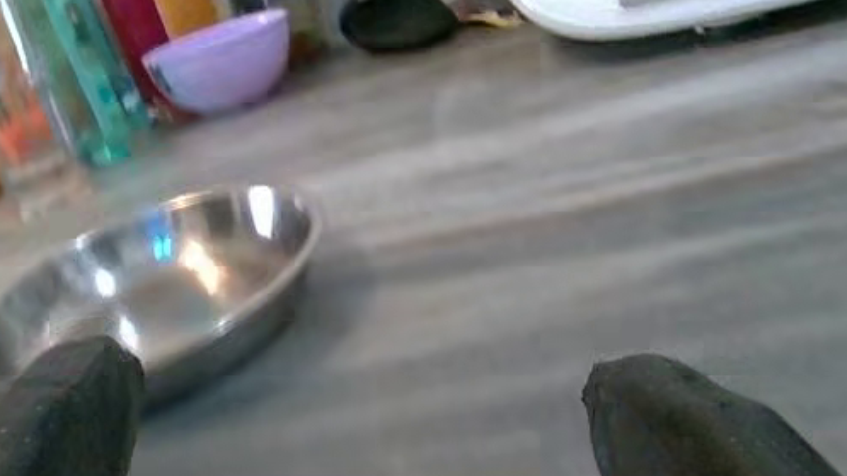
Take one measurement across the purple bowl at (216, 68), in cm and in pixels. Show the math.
True size ≈ 11.7 cm
Opposite edges: (160, 87), (288, 45)
Size in pixels = √((288 - 160)² + (87 - 45)²) = 135 px
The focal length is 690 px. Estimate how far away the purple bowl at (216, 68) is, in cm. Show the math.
Distance = focal length · true size / size in pixels = 690 · 11.7 / 135 = 59.8 cm
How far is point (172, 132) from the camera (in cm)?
63.0
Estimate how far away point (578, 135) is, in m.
0.326
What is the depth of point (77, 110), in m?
0.537
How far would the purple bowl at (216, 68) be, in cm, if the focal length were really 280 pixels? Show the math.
Distance = focal length · true size / size in pixels = 280 · 11.7 / 135 = 24.3 cm
